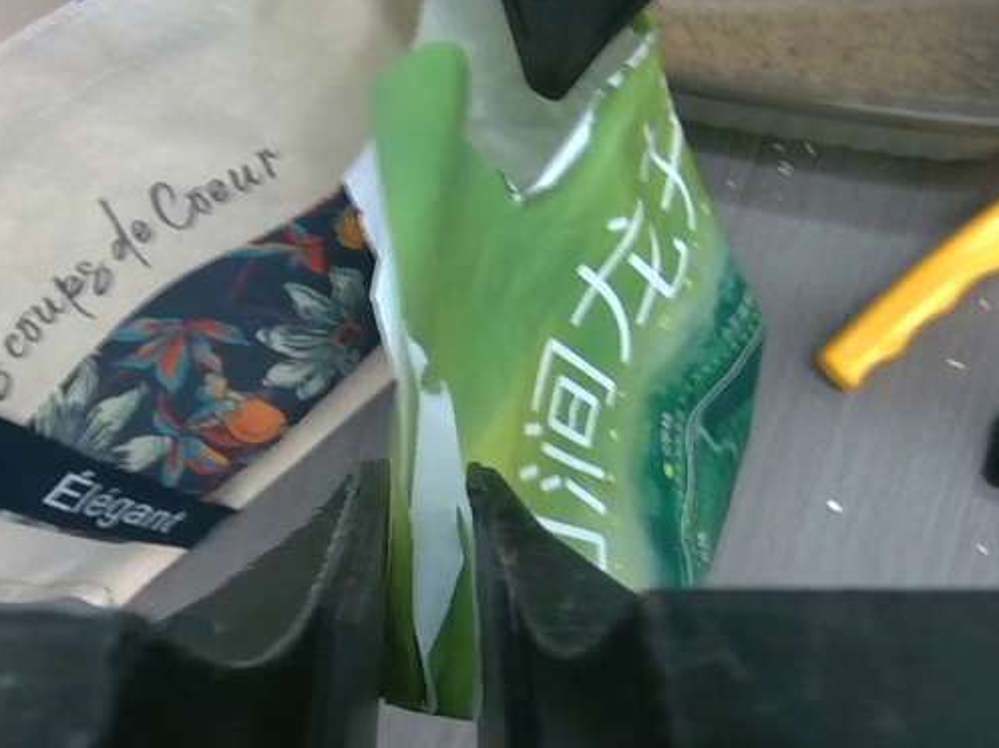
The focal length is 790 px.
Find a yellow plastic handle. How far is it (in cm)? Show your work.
Location: (995, 238)
Edge pixels: (927, 258), (957, 300)
Size in the image = √((957 - 927)² + (300 - 258)²) = 52 px
Real size ≈ 2.3 cm
Distance from the camera = focal length × real size / size in the image = 790 × 2.3 / 52 = 34.9 cm
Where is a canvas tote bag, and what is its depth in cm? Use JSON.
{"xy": [103, 242], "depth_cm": 29.7}
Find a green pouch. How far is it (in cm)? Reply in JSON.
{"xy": [571, 328], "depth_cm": 21.3}
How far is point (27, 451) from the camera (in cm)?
32.2
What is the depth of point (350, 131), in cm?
28.6
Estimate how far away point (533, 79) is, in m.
0.221
